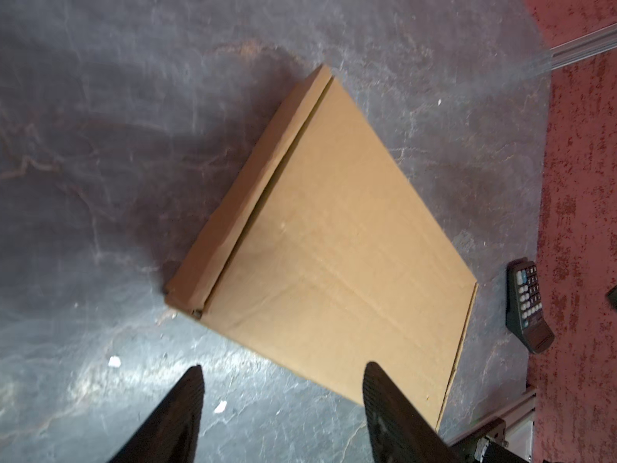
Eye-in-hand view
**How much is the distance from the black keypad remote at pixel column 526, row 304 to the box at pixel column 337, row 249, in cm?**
around 53.2 centimeters

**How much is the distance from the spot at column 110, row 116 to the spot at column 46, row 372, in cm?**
around 13.4 centimeters

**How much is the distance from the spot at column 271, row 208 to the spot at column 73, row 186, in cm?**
around 10.7 centimeters

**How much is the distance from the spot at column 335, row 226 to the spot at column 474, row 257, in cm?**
around 35.9 centimeters

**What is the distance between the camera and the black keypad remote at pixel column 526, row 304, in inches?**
around 20.7 inches

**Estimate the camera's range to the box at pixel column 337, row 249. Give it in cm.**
around 17.6 centimeters

